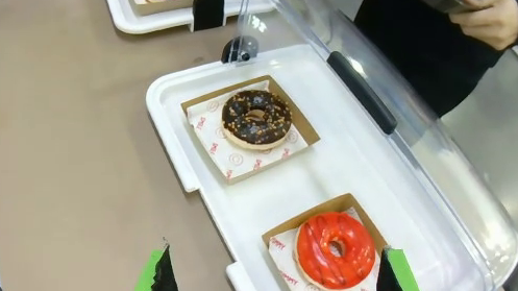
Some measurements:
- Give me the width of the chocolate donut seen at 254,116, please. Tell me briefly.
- 9.0 cm, roughly.
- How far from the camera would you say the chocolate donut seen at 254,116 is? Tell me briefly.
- Estimated at 49.4 cm.
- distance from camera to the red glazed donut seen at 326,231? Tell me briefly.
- I'd say 41.1 cm.
